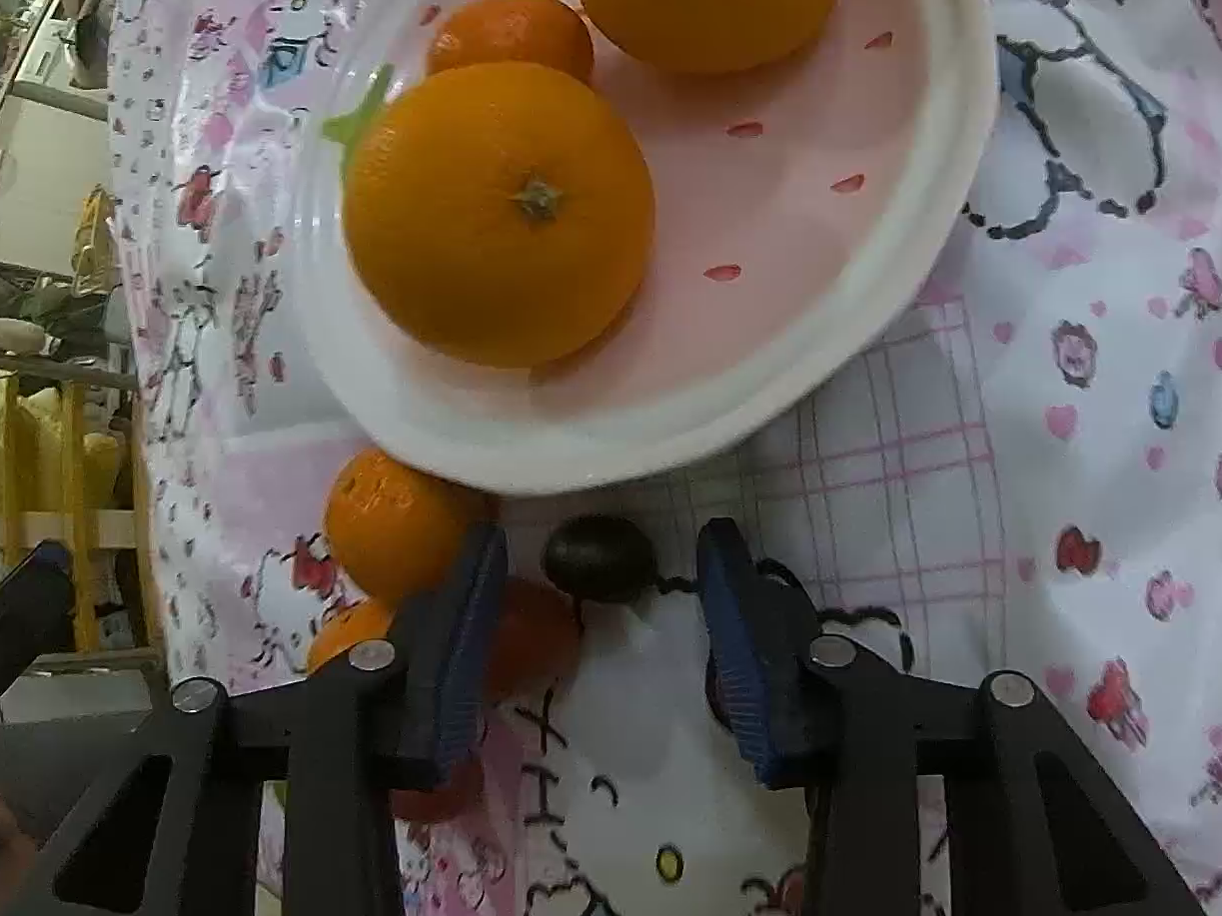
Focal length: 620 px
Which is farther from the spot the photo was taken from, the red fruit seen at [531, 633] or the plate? red fruit
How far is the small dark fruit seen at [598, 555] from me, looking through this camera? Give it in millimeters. 122
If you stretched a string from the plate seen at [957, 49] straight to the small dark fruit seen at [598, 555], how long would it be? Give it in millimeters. 121
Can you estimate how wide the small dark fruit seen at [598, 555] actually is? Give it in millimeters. 24
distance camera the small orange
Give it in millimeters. 132
